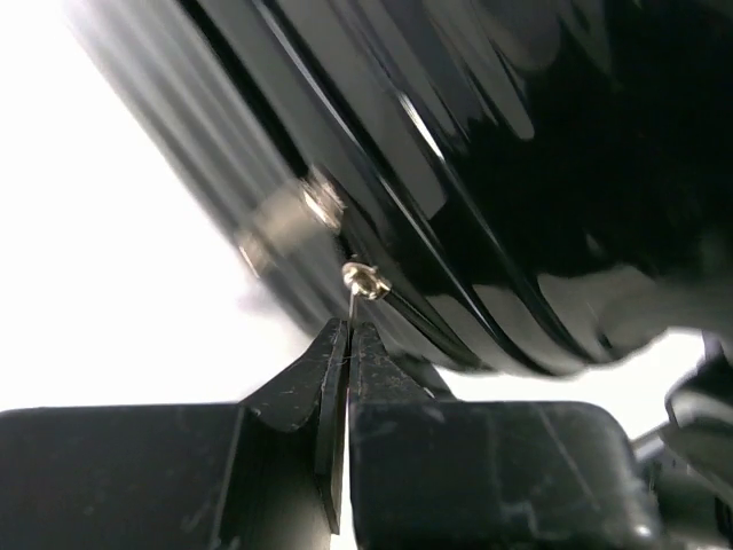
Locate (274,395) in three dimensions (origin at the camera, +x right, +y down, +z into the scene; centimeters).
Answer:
(-1.8, 2.2, 8.7)

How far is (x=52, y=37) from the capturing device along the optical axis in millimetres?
212

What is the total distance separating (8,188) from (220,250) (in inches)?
3.68

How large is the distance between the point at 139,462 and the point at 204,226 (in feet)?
0.732

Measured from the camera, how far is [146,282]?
0.216 metres

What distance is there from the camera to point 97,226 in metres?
0.208

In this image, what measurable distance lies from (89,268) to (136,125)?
0.078 meters

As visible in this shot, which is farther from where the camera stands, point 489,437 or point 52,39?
point 52,39

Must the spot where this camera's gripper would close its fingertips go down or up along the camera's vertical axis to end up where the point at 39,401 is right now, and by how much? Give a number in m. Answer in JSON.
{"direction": "down", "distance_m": 0.034}

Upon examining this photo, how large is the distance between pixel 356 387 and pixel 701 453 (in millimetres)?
124

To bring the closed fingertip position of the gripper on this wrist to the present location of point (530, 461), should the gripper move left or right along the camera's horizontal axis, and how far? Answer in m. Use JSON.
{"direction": "right", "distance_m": 0.017}

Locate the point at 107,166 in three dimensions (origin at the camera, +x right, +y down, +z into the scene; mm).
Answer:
(-128, -56, 216)

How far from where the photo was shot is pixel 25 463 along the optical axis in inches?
1.27

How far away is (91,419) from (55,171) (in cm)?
21.6

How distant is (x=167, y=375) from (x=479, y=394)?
20.5cm

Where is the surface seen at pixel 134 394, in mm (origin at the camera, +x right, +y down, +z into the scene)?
(-108, 52, 205)

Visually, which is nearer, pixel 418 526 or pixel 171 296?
pixel 418 526

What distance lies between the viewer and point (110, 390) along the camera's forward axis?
19.9cm

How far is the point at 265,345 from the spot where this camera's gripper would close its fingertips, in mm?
112

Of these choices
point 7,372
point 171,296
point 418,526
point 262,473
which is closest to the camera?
point 418,526

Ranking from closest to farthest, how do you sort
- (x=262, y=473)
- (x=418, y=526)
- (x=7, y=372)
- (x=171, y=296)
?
(x=418, y=526) < (x=262, y=473) < (x=7, y=372) < (x=171, y=296)

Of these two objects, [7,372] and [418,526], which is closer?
[418,526]

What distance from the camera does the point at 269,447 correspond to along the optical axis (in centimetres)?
4.8

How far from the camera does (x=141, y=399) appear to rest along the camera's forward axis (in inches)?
8.11

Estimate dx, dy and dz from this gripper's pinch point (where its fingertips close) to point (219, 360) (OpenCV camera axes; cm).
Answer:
(-7.2, 2.4, 8.1)

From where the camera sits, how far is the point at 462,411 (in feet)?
0.114

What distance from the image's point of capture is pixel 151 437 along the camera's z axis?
3.3 cm
